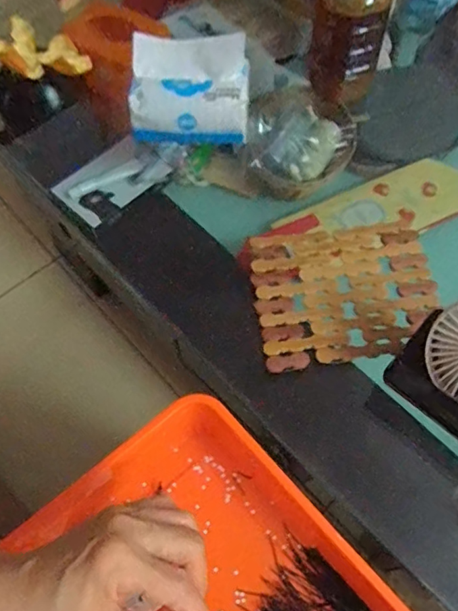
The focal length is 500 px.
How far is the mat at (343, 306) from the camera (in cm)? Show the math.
Endpoints: (256, 311), (435, 282)
Real size: about 19.9 cm
Size in pixels = sqrt((435 - 256)^2 + (311 - 282)^2) = 181 px
Distance = focal length * real size / size in pixels = 500 * 19.9 / 181 = 55.0 cm
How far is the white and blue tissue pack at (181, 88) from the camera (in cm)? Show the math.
Endpoints: (129, 88), (249, 88)
Real size: about 14.8 cm
Size in pixels = 249 - 129 = 120 px
Distance = focal length * real size / size in pixels = 500 * 14.8 / 120 = 61.7 cm
